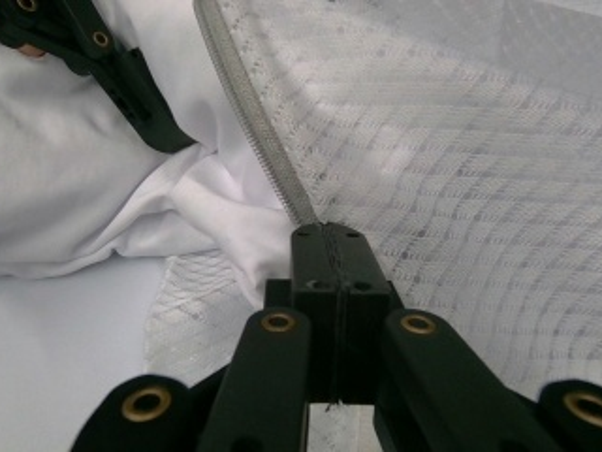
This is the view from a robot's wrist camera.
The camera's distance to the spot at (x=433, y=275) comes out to 0.149 m.
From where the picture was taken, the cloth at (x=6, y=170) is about 0.138 m away.
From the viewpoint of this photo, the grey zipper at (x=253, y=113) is 0.129 m away.
